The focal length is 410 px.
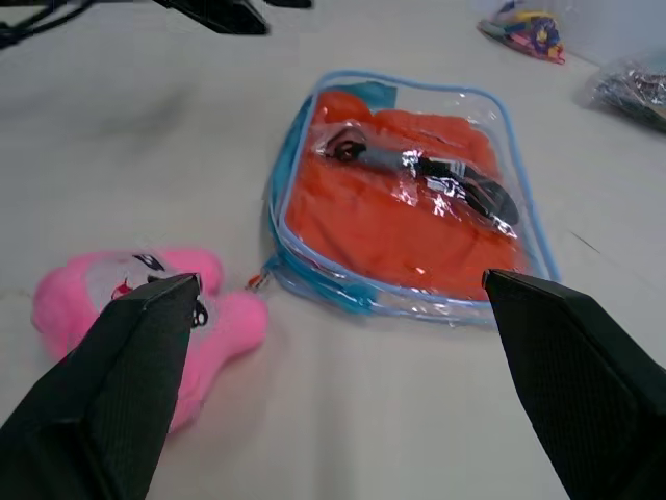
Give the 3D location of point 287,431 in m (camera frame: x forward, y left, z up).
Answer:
(0.190, 0.018, -0.084)

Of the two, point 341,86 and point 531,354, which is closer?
point 531,354

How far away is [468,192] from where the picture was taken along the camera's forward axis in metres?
0.296

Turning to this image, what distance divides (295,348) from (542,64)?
1.908ft

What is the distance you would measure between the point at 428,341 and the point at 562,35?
0.631 m

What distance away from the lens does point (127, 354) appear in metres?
0.065

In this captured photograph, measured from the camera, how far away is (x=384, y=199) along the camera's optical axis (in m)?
0.290

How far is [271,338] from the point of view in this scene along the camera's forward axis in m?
0.226

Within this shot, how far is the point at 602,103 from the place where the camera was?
1.606ft

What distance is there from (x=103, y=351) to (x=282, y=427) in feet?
0.476

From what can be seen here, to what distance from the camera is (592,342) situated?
0.064m

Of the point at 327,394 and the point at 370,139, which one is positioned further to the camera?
the point at 370,139

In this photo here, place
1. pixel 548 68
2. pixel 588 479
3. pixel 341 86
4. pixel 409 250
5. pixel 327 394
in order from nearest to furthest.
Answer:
pixel 588 479, pixel 327 394, pixel 409 250, pixel 341 86, pixel 548 68

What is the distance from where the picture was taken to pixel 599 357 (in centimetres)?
6.2

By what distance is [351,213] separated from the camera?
0.905 feet

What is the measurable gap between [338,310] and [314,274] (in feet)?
0.086

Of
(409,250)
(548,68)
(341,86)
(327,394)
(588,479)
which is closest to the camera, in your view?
(588,479)

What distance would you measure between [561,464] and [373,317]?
0.167m

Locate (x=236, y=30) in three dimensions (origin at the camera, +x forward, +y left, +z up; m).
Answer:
(0.268, 0.060, 0.146)

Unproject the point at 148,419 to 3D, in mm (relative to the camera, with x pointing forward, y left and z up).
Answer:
(71, 31, -29)

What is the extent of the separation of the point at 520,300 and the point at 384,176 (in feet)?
0.752

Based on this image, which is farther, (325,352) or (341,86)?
(341,86)

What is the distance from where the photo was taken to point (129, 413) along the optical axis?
0.065 m
